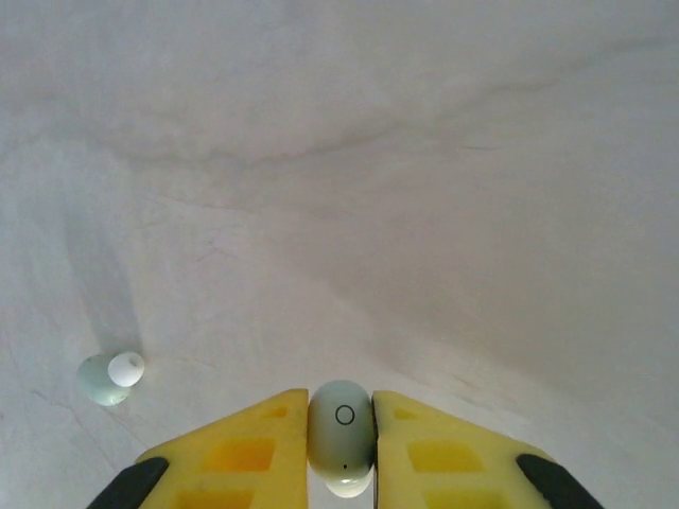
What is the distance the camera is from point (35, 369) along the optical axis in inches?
7.51

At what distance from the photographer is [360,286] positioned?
4.73 inches

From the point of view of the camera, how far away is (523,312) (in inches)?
4.06

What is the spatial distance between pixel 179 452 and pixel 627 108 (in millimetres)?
111

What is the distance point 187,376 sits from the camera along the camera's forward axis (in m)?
0.152

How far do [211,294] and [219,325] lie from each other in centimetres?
1.1

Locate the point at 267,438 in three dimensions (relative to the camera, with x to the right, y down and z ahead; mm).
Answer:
(-11, 30, 69)

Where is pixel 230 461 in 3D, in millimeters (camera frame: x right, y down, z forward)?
(-18, 35, 71)

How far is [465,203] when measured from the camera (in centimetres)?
10.6

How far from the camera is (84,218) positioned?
164 mm

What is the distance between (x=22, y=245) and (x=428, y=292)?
0.585 feet

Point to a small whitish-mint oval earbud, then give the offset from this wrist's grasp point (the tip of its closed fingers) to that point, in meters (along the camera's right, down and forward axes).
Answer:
(342, 433), offset (0.000, 0.003, -0.004)

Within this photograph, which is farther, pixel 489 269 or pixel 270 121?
pixel 270 121

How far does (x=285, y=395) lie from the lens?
8.6cm

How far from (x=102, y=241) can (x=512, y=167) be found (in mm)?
148

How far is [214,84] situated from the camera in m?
0.131

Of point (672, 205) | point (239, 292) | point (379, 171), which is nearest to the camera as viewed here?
point (672, 205)

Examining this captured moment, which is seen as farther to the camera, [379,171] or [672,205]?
[379,171]
